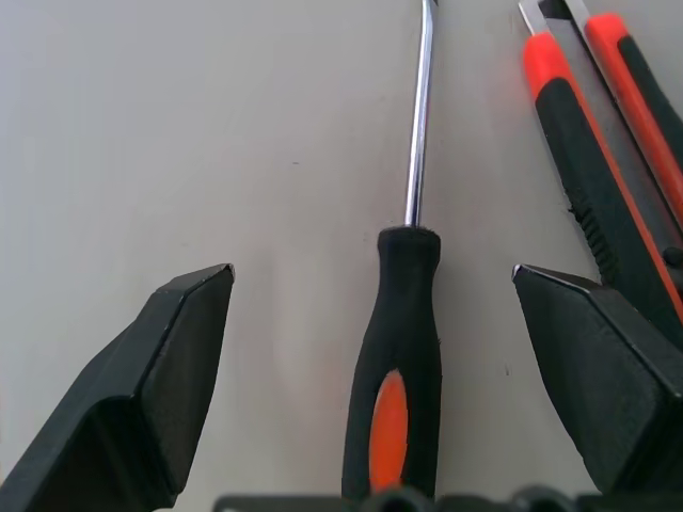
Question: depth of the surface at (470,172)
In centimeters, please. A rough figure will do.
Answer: The depth is 13 centimeters.

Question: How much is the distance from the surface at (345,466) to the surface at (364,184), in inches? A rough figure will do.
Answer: The distance is about 3 inches.

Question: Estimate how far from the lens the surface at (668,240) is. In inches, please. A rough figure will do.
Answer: Maybe 5 inches.

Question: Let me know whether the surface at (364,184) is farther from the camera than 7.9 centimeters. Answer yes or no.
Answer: Yes.

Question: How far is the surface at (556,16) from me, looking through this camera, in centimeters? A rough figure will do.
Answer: It's about 14 centimeters away.

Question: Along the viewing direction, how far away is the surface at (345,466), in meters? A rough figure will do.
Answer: Estimated at 0.10 meters.

